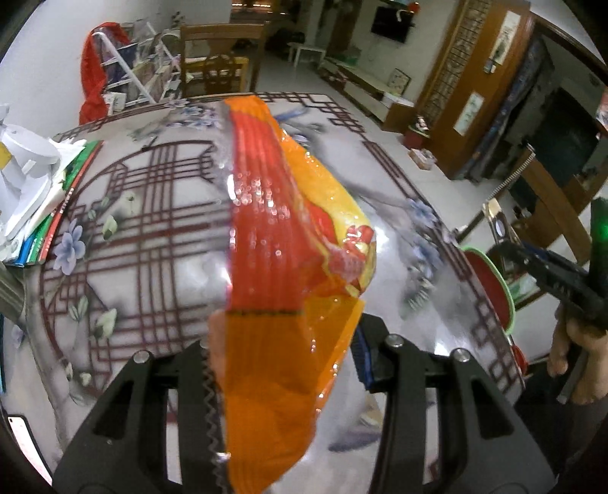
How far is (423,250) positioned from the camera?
1.066ft

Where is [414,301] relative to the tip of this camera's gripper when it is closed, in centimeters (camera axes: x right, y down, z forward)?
(14.5, 4.7, 13.9)

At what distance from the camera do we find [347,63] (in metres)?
2.86

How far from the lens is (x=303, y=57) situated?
352.4cm

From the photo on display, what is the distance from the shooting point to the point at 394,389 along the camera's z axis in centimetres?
5.3

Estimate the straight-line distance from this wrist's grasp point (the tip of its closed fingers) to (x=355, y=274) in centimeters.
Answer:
5.0

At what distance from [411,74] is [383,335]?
121.85 inches

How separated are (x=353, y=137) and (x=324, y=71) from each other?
360.1cm

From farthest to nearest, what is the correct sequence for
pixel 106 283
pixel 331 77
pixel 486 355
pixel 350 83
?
pixel 331 77 → pixel 350 83 → pixel 486 355 → pixel 106 283

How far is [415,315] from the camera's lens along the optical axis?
258mm

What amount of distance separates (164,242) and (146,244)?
2.6cm

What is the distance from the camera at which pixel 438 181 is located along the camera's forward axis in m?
1.97

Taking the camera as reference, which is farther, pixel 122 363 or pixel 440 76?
pixel 440 76

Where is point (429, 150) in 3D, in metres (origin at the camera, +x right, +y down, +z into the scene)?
(1.391, -0.966, 2.171)

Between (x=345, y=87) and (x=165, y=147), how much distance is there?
3.14 metres

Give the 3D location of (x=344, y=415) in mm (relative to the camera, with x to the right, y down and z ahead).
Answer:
(41, 174, 178)

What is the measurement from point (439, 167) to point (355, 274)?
8.621 feet

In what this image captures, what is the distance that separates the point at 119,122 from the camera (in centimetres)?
39.3

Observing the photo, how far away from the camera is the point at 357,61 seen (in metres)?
2.81

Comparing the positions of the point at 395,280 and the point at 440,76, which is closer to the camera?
the point at 395,280

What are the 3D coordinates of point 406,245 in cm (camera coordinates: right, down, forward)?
(15.5, 1.0, 32.4)

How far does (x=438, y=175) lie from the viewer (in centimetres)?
203.6

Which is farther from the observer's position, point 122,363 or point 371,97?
point 371,97

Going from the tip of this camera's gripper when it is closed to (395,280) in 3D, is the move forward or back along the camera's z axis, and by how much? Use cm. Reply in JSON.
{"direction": "forward", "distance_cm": 15.3}

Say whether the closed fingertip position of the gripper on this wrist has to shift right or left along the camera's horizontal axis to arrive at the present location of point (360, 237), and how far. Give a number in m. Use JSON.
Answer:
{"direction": "right", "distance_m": 0.024}

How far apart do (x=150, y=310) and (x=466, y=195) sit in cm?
262.3

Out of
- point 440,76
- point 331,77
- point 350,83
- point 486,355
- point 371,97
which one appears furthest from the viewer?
point 331,77
